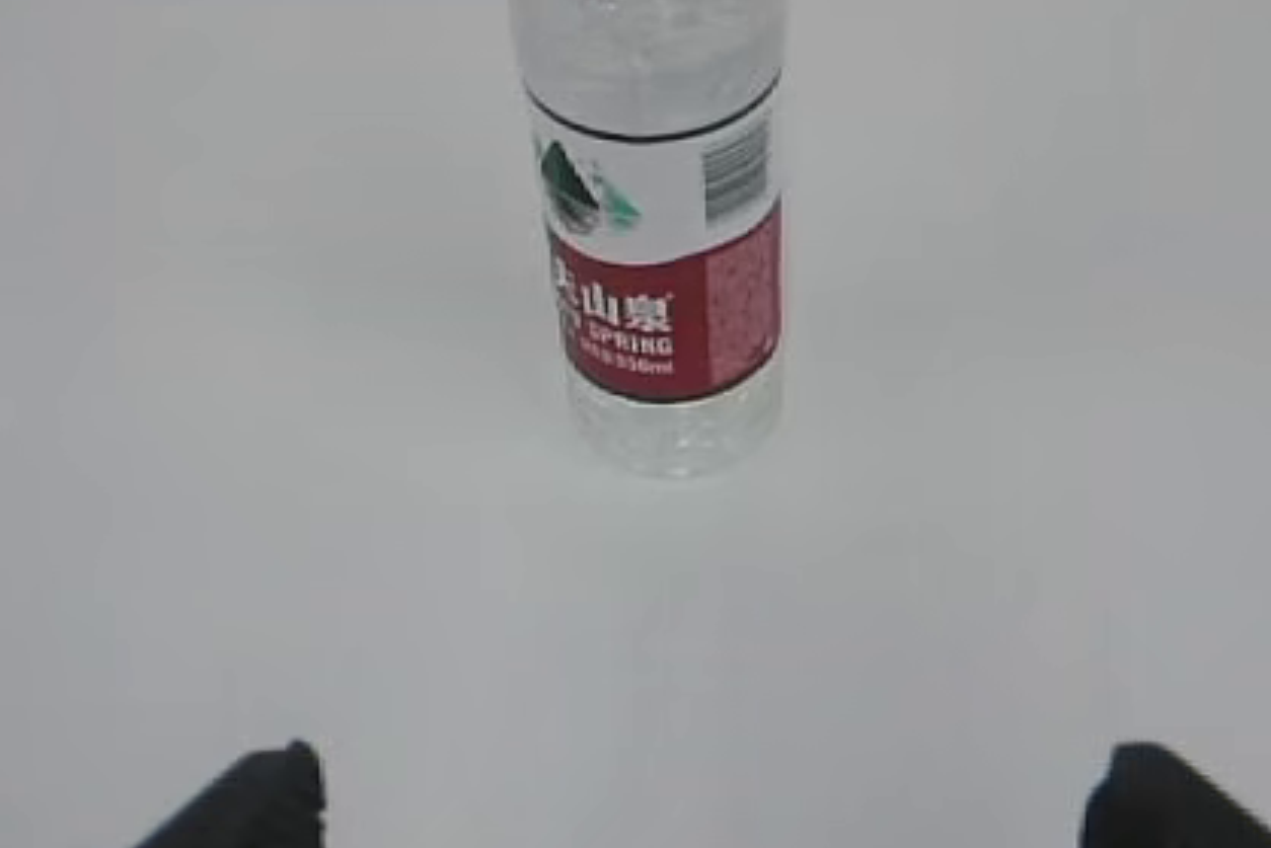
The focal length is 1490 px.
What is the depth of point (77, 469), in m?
0.432
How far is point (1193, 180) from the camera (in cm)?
50.1
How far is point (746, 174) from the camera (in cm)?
35.3
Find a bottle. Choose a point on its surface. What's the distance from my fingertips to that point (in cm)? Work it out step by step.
Where the fingertips would meet: pixel (691, 799), depth ~ 12.1 cm
Bottle: pixel (652, 147), depth ~ 33.8 cm
Ahead = object depth - fingertip depth = 33.8 - 12.1 = 21.7 cm
Right of the fingertips ~ -1.1 cm
Down from the fingertips ~ -10.2 cm
Distance = sqrt(ahead**2 + right**2 + down**2) = sqrt(21.7**2 + (-1.1)**2 + (-10.2)**2) = 24.0 cm
